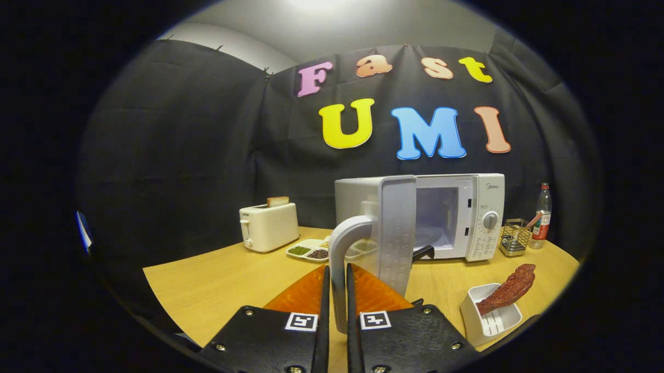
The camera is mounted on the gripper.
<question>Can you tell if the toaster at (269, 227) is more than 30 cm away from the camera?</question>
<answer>yes</answer>
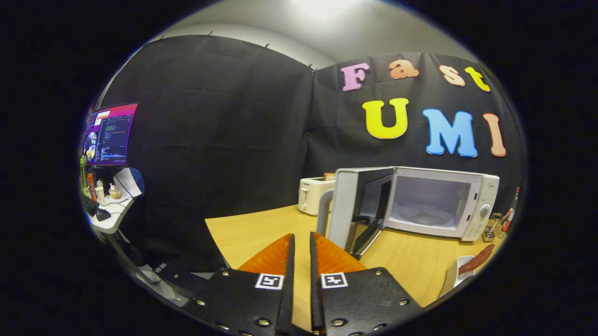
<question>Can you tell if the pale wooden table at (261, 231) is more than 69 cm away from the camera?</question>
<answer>no</answer>
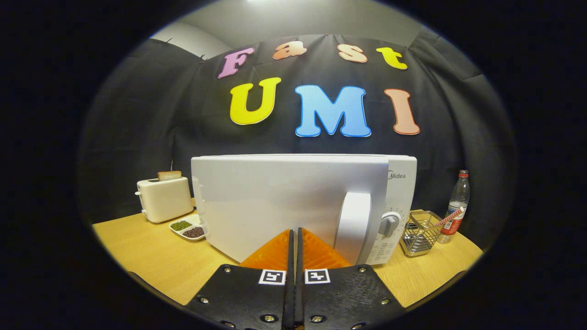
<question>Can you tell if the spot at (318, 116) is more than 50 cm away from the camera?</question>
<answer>yes</answer>
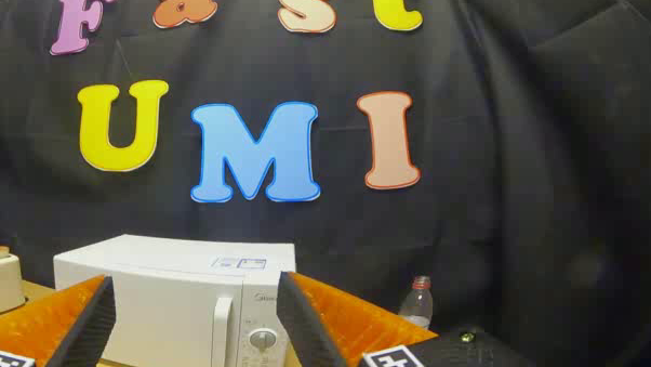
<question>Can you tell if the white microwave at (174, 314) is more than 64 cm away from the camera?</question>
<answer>no</answer>
